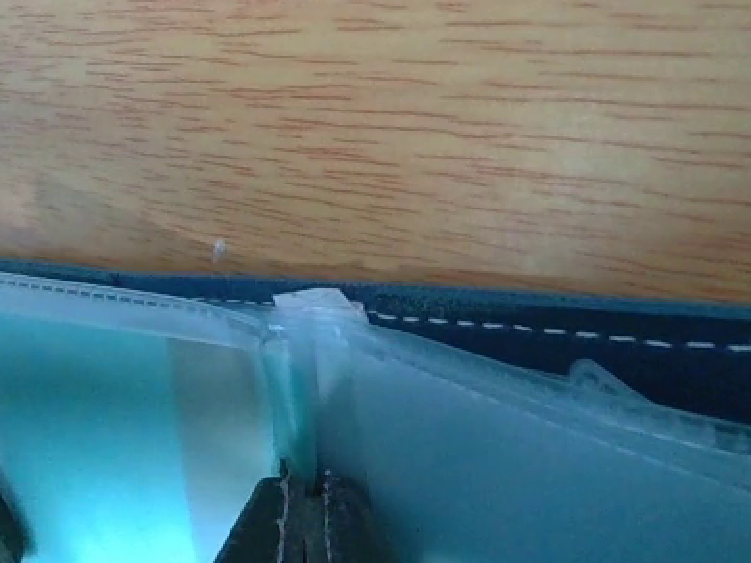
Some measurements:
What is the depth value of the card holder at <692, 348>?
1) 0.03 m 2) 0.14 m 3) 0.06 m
3) 0.06 m
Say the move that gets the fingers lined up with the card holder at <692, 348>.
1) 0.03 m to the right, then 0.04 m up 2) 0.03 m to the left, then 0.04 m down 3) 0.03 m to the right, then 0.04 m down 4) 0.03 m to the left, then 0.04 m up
1) 0.03 m to the right, then 0.04 m up
